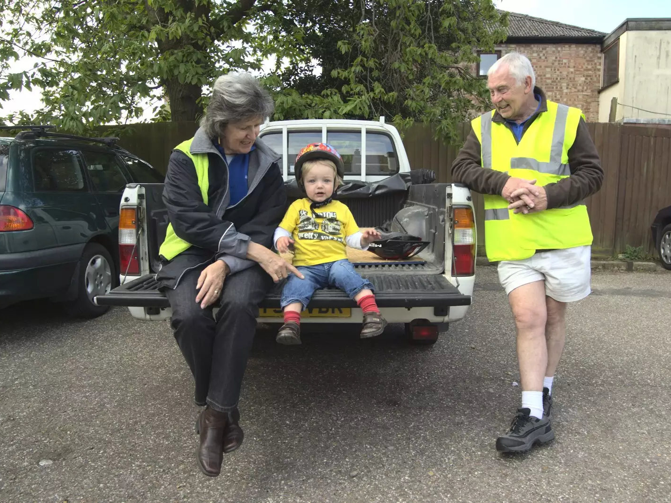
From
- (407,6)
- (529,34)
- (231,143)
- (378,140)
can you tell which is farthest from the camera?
(529,34)

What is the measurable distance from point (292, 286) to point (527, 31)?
2579 cm

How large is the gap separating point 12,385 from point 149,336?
4.12ft

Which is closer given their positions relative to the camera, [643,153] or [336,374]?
[336,374]

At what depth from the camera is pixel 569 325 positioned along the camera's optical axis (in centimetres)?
519

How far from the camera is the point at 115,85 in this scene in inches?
275

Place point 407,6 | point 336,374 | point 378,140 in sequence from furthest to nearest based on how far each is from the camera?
point 407,6 → point 378,140 → point 336,374

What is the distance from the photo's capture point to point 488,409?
10.6 ft

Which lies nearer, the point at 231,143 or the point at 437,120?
the point at 231,143

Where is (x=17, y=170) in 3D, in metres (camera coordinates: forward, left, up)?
(4.49, 2.58, 0.66)

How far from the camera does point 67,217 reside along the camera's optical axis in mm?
4818

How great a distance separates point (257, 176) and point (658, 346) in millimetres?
3739

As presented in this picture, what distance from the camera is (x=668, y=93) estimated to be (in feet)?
71.2

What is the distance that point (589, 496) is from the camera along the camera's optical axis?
233 centimetres

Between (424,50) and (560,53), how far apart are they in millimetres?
19344

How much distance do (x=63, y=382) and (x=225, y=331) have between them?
1954mm

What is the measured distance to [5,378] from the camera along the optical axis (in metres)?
3.84

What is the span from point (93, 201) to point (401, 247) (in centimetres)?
316

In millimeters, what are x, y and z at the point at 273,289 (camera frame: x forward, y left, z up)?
(2874, 327, -202)

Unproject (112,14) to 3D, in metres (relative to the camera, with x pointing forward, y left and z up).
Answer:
(7.68, 3.10, 3.30)

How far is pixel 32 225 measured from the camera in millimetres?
4429

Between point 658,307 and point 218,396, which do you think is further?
point 658,307

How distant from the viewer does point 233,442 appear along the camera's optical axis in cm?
241
